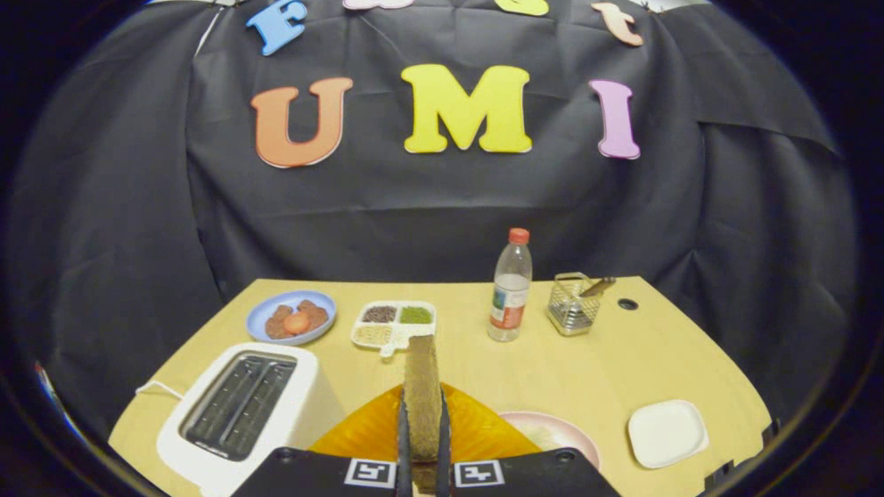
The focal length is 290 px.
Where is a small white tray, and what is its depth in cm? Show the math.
Position in the image: (401, 331)
Edge pixels: (352, 329), (435, 329)
Size in pixels = 435 − 352 = 83 px
Actual size ≈ 16.2 cm
Depth = focal length × actual size / size in pixels = 290 × 16.2 / 83 = 56.6 cm
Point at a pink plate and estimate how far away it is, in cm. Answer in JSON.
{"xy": [547, 429], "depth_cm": 28.7}
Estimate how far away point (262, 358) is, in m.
0.239
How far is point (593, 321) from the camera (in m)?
0.557
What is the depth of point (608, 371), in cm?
39.9
